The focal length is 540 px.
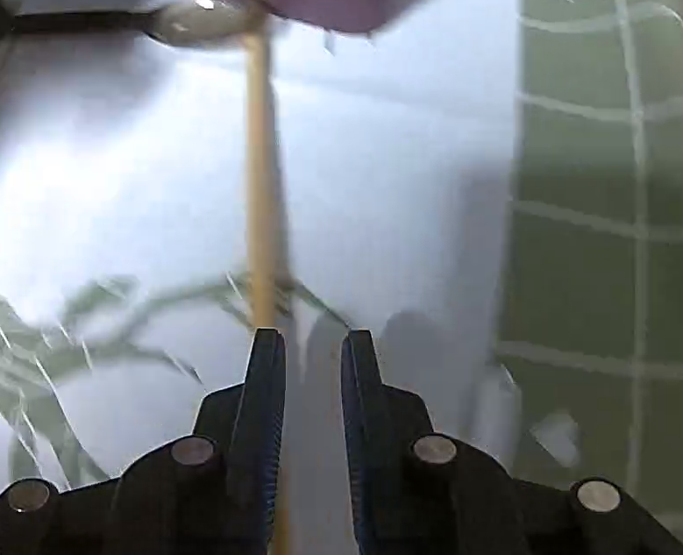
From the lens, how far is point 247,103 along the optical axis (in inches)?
7.26

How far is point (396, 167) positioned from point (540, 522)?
0.430 feet

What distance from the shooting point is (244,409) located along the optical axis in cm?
8.9

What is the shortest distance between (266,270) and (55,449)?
0.085 meters

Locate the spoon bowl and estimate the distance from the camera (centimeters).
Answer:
(207, 18), 20.2 centimeters

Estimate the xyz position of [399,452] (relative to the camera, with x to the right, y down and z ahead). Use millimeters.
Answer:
(9, 28, 81)

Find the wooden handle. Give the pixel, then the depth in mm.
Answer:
[264,209], 168 mm

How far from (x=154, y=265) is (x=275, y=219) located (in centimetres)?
4.1

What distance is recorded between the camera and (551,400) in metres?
0.147

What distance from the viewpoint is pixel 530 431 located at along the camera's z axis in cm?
14.4

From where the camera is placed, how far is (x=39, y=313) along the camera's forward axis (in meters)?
0.154

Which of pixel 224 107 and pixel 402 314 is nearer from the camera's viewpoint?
pixel 402 314

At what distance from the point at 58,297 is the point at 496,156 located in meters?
0.154

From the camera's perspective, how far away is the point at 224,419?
89mm

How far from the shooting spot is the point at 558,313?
0.157 meters

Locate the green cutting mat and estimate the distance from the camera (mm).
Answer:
(606, 156), 176 mm

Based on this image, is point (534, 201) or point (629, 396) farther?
point (534, 201)

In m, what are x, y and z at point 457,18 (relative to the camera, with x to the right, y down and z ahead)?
(0.050, -0.108, 0.206)

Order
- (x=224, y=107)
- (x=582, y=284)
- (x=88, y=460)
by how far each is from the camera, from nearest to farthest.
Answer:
1. (x=88, y=460)
2. (x=582, y=284)
3. (x=224, y=107)

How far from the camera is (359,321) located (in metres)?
0.157
